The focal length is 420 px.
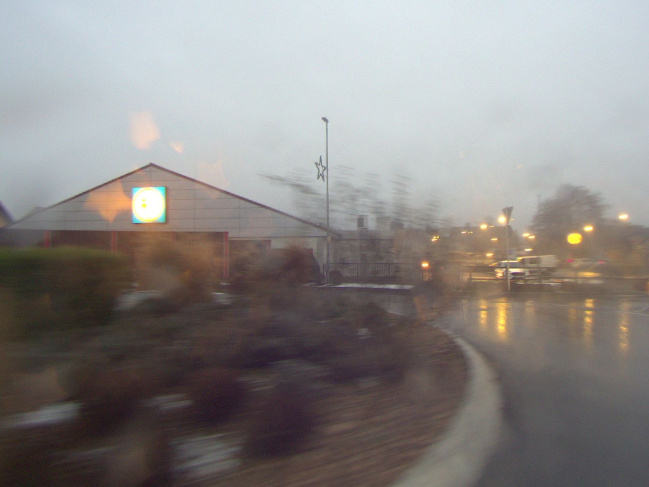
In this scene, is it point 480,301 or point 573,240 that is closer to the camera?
point 480,301

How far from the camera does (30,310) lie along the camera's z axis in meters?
4.85

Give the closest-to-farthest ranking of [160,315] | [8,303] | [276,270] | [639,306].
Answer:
[8,303] → [160,315] → [276,270] → [639,306]

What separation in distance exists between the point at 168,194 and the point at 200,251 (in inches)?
982

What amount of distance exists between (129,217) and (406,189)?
29765 millimetres

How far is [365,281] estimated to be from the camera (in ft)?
17.2

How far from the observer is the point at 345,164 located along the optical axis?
4.74 m

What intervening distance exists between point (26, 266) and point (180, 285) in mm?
2317

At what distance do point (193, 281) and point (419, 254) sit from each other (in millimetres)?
4001

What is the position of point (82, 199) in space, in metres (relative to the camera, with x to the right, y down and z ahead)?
(-17.45, -3.06, 31.56)

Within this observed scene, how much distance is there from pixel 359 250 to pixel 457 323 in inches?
184

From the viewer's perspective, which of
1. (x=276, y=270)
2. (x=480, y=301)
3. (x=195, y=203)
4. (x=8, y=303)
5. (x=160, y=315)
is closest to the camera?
(x=8, y=303)

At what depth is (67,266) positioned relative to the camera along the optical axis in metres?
5.06

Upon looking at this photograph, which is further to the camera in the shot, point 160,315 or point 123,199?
point 123,199

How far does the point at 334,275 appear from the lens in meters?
4.62

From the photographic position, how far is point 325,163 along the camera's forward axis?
22122 millimetres

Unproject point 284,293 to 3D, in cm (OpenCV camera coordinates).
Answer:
(-66, 81, 716)

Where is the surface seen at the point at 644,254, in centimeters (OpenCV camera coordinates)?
(970, 32, 1203)

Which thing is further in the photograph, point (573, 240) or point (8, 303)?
point (573, 240)

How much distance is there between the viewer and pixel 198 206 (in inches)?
1175

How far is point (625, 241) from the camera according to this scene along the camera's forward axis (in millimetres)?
51128

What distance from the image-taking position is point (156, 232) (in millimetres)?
7047

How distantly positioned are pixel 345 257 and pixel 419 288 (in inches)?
42.2
